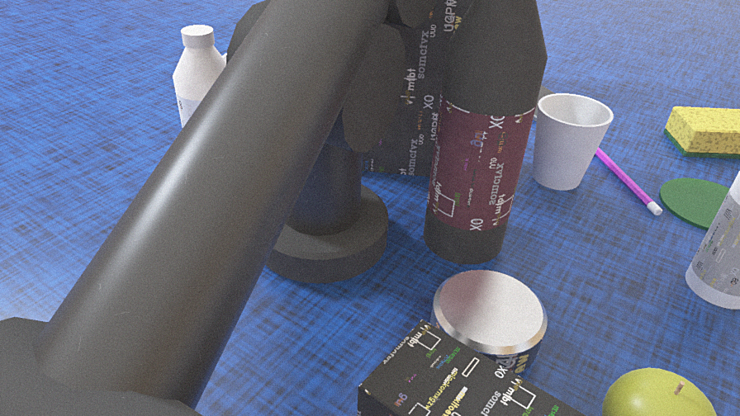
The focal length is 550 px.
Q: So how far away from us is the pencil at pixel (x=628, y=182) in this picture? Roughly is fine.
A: Depth: 606mm.
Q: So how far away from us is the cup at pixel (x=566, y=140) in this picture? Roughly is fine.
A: Depth: 558mm.
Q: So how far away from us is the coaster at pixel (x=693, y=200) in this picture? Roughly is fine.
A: Depth: 589mm.
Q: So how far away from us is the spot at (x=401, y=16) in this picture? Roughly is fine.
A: Depth: 396mm.
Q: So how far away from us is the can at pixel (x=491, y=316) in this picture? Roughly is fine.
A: Depth: 402mm.
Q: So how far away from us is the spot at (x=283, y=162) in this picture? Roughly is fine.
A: Depth: 279mm.
